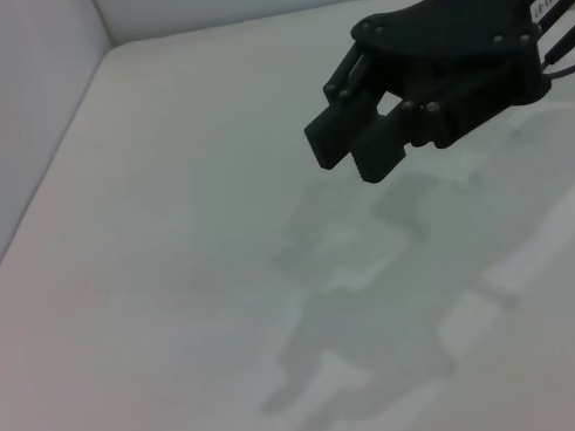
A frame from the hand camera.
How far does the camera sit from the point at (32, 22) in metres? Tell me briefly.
About 0.573 metres.

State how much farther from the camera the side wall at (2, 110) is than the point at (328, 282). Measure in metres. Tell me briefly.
Approximately 0.097 metres.

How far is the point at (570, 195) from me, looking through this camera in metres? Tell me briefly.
Maybe 0.427 metres.

